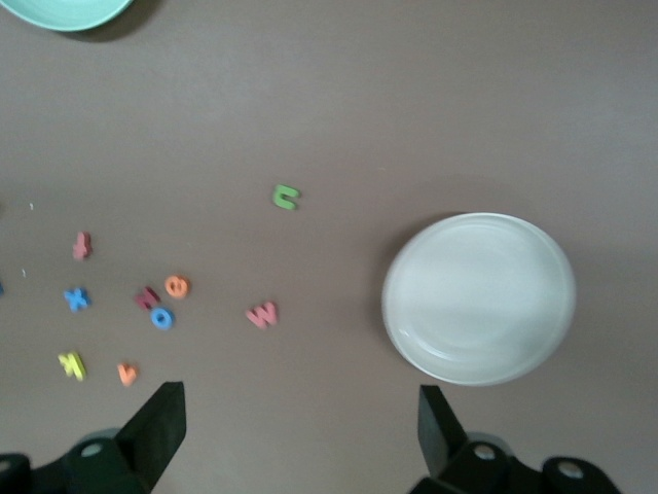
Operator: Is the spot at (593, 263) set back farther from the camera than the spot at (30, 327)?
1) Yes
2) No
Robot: 2
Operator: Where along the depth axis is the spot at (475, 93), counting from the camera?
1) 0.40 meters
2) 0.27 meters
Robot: 1
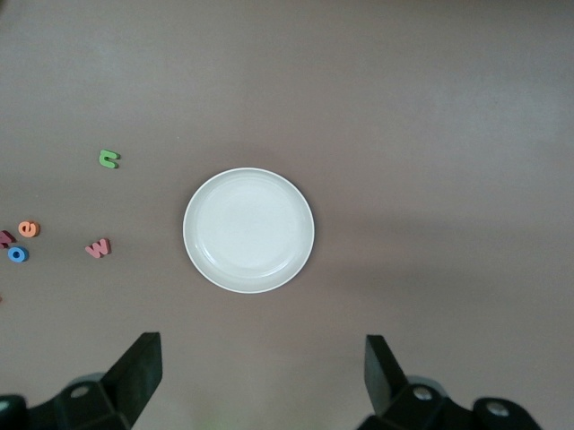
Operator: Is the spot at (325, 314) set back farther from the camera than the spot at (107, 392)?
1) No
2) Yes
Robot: 2
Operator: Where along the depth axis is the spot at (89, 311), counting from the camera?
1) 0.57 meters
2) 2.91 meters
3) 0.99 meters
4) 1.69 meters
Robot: 1
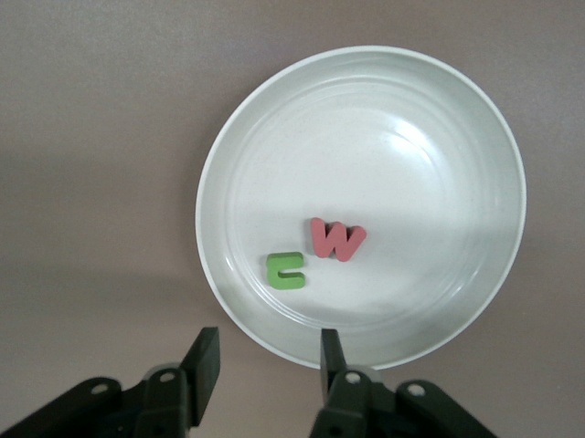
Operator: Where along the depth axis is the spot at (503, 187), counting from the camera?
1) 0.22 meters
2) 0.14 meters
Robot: 1
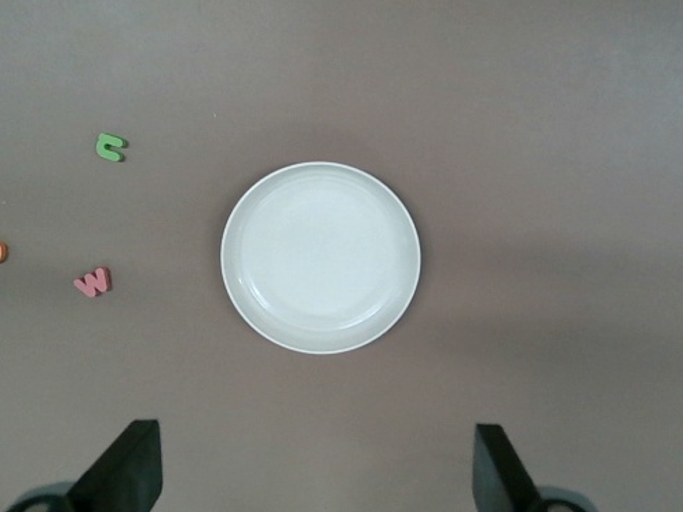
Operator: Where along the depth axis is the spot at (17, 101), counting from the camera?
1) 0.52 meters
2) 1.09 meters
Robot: 1
